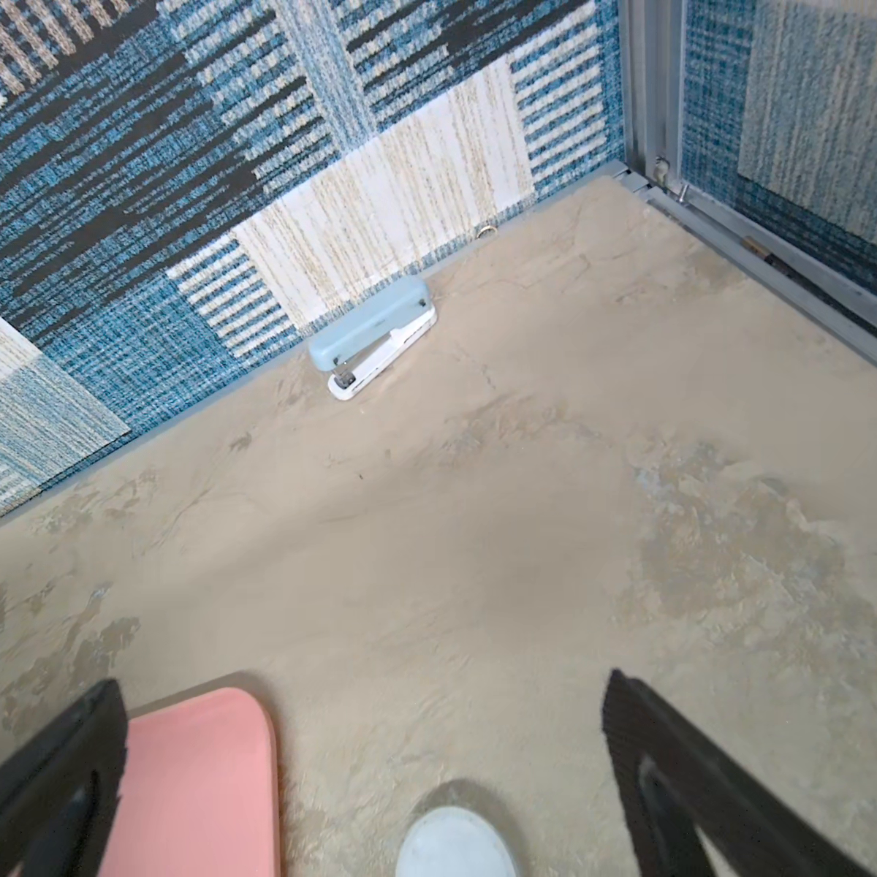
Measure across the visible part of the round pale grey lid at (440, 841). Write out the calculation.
Physical size ≈ 4.5 cm
Opposite edges: (403, 841), (505, 841)
Apparent size = 505 - 403 = 102 px
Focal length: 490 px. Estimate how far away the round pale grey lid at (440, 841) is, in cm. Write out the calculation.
Distance from the camera = focal length · physical size / apparent size = 490 · 4.5 / 102 = 21.6 cm
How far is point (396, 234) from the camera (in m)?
0.465
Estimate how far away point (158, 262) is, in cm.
43.8
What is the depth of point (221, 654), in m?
0.326
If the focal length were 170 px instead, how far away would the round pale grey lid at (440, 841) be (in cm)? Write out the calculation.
Distance from the camera = focal length · physical size / apparent size = 170 · 4.5 / 102 = 7.5 cm
